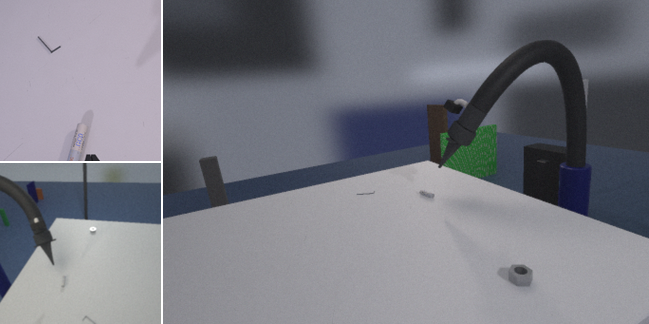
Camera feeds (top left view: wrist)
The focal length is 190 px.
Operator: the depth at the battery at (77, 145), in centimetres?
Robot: about 22.3 centimetres
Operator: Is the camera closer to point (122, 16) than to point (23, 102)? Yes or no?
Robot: no
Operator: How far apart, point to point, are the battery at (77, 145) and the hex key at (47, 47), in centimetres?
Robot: about 19.0 centimetres
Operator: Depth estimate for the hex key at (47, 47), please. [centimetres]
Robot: about 34.2 centimetres
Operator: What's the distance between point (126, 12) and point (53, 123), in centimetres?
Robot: about 24.5 centimetres
